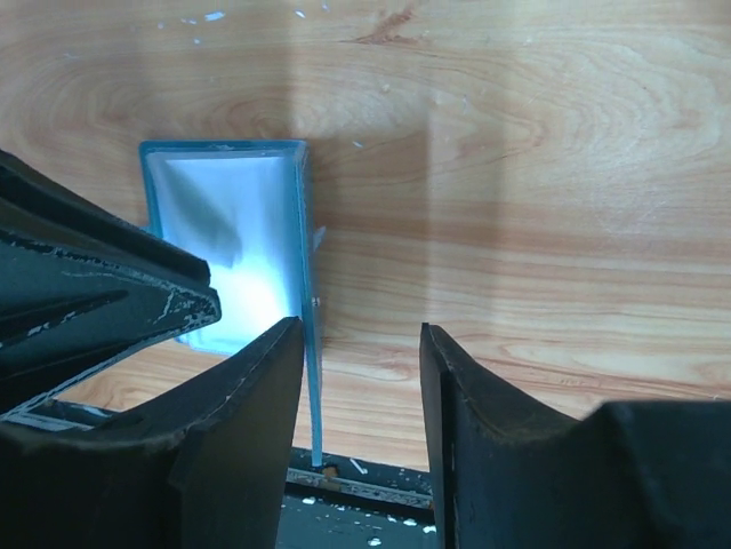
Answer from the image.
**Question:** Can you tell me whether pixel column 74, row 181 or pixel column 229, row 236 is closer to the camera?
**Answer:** pixel column 229, row 236

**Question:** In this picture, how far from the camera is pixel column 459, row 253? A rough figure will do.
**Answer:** roughly 20 cm

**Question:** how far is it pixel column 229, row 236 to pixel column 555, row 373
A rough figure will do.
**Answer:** roughly 15 cm

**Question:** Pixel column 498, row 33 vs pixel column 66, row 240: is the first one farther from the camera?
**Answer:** yes

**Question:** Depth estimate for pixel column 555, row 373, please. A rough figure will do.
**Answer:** roughly 21 cm

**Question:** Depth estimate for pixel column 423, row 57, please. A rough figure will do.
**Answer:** roughly 18 cm

